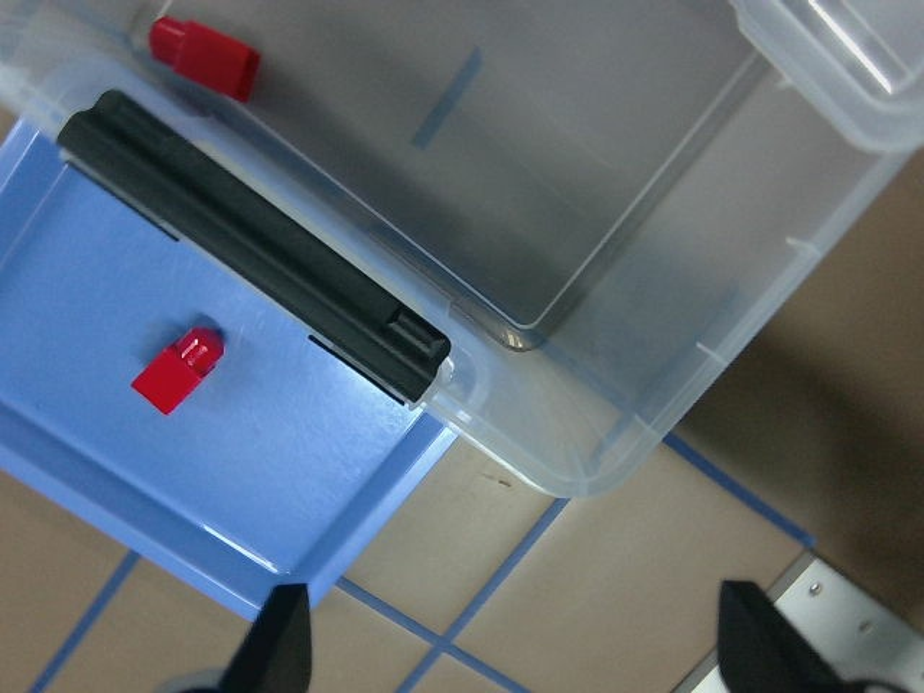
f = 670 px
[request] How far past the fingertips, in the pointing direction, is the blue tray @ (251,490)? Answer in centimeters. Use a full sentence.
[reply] Along the gripper's pointing direction, the blue tray lies ahead of the fingertips by 32.1 centimetres.
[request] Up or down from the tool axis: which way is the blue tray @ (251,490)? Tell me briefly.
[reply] It's down in the gripper's frame.
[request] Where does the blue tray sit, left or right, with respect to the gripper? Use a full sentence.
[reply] Compared with the jaws, the blue tray is off to the left.
